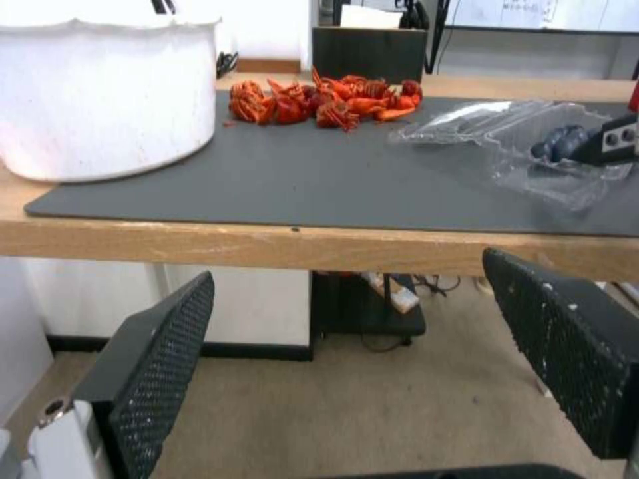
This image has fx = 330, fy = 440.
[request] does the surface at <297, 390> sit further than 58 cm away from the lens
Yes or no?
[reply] yes
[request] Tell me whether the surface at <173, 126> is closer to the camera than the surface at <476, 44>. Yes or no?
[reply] yes
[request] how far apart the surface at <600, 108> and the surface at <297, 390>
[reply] Around 96.3 cm.
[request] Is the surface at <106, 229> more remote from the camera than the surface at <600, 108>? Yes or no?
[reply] no
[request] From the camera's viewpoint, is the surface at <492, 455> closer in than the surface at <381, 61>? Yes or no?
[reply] no
